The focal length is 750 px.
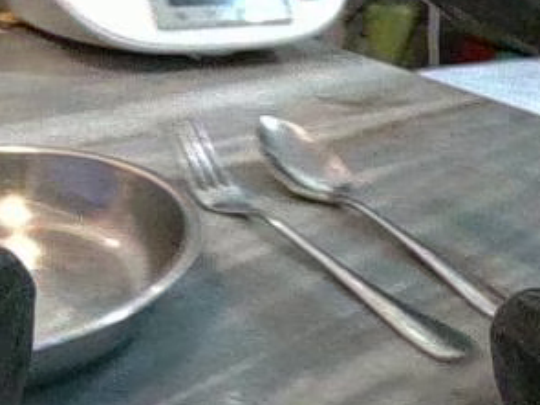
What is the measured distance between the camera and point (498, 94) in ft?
1.966

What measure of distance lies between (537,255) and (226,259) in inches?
5.37

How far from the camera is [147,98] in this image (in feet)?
1.678

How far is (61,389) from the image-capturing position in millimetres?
219

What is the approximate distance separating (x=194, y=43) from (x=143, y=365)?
0.383 meters

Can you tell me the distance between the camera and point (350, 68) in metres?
0.627

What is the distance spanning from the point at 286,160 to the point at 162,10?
248 millimetres

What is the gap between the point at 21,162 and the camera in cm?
30.3

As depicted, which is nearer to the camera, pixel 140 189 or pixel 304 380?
pixel 304 380

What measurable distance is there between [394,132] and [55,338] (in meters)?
0.321

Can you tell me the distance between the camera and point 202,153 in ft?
1.352

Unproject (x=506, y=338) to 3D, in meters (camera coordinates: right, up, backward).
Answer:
(0.032, -0.018, -0.102)

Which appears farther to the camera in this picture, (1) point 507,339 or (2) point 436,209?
(2) point 436,209

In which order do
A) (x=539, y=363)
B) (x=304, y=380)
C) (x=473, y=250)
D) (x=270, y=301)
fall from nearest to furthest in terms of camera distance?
(x=539, y=363) < (x=304, y=380) < (x=270, y=301) < (x=473, y=250)

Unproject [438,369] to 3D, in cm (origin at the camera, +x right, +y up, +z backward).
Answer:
(5.5, -5.5, -24.7)

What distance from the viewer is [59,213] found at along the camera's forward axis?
11.64 inches

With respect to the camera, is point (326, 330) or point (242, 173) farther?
point (242, 173)

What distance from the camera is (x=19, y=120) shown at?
0.452 meters

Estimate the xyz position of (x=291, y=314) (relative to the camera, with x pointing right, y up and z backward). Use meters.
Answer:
(0.008, -0.041, -0.270)

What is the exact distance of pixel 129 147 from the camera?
41.7cm

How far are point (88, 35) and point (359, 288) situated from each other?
1.194 feet

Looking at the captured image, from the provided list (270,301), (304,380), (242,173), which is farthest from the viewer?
(242,173)

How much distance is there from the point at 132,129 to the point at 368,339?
0.242m
